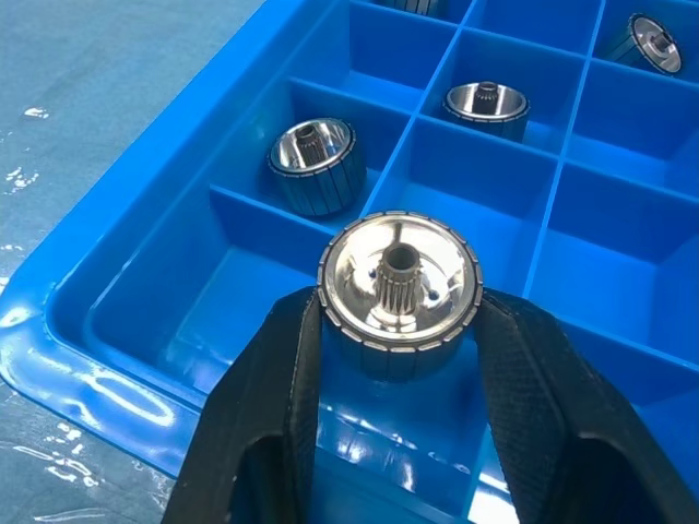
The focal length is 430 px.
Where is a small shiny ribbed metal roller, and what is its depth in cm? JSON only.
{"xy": [399, 277], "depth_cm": 9.1}
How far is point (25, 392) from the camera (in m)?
0.083
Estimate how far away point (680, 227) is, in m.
0.137
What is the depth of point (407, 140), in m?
0.146
